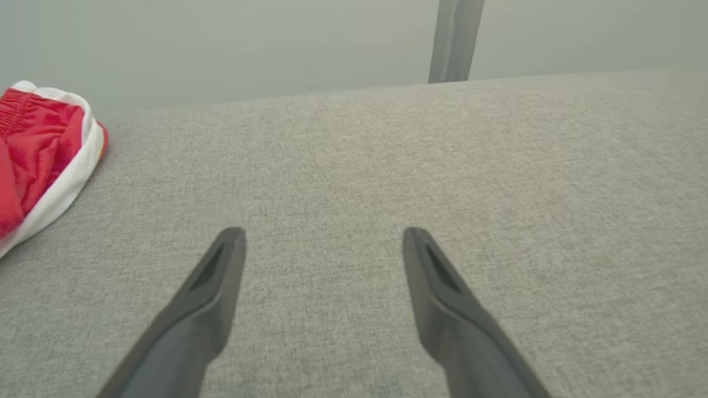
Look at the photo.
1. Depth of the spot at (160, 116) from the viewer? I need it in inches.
12.4in
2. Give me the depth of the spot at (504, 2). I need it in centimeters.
66.5cm
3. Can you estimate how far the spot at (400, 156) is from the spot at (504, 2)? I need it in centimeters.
54.3cm
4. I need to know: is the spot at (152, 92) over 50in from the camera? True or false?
false
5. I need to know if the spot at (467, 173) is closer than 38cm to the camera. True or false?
true
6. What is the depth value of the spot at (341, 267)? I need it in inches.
6.8in
